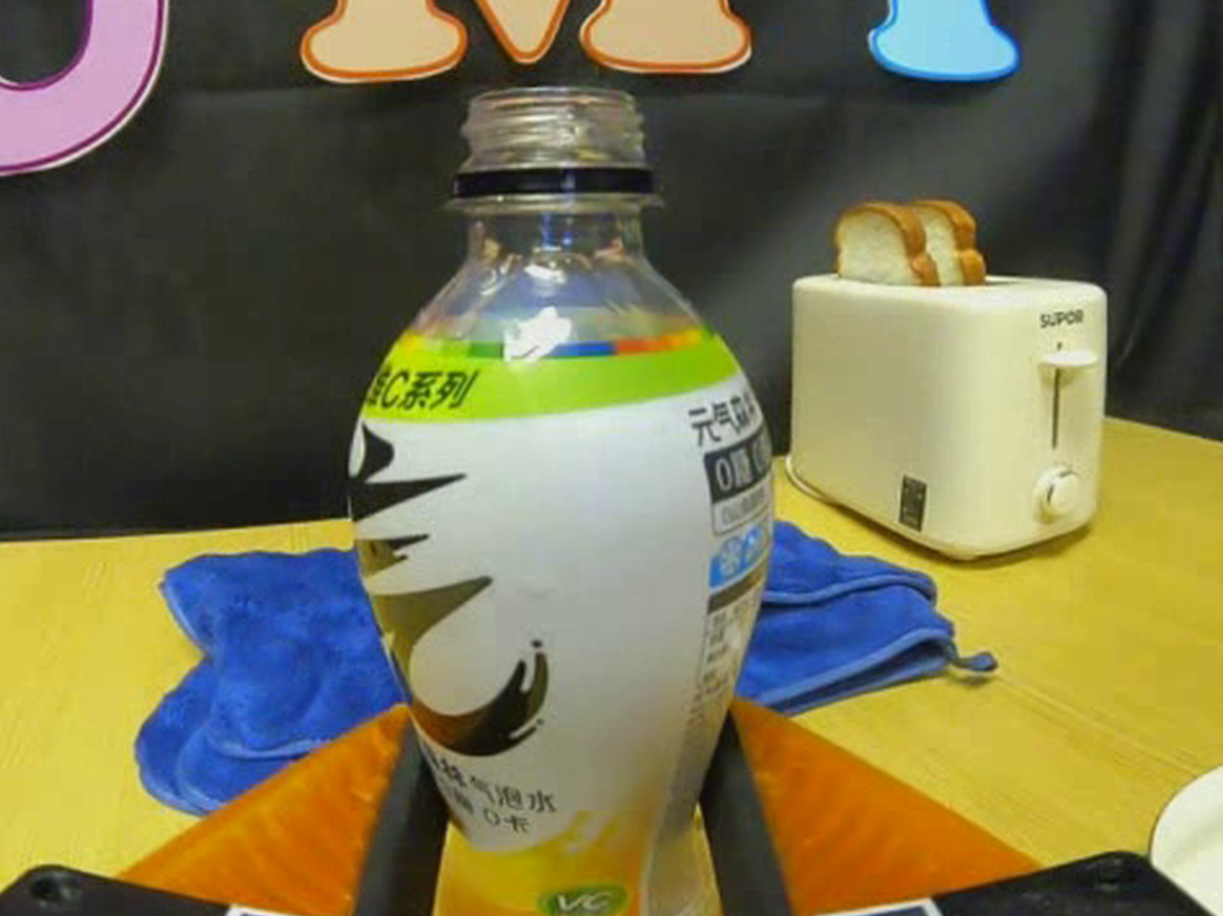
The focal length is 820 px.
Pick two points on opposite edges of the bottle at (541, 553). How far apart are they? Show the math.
Actual size ≈ 5.2 cm
Endpoints: (357, 553), (767, 553)
Size in pixels = 767 - 357 = 410 px
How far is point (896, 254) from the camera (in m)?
0.459
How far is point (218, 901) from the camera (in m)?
0.066
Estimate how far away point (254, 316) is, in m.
0.570
